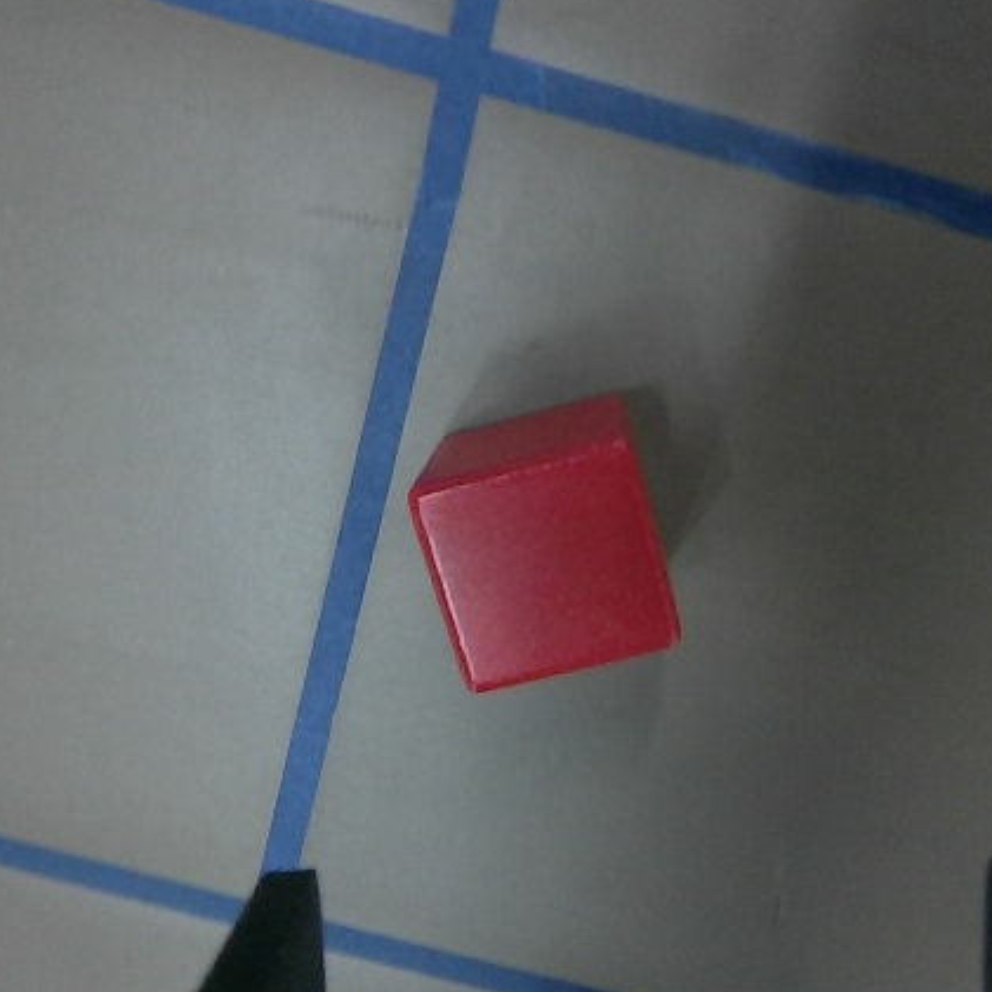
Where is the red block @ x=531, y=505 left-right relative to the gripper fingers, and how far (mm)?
Left 19 millimetres.
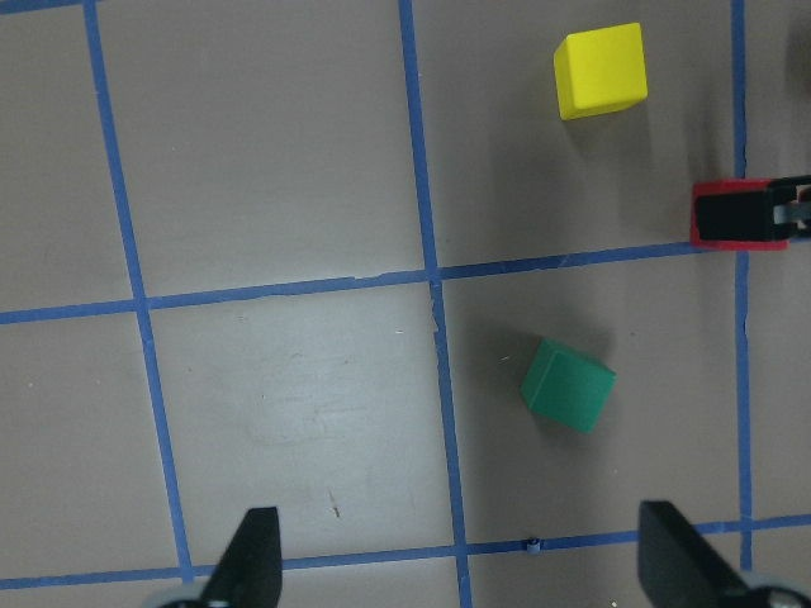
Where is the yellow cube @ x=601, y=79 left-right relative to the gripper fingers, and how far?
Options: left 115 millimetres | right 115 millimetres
right 115 millimetres
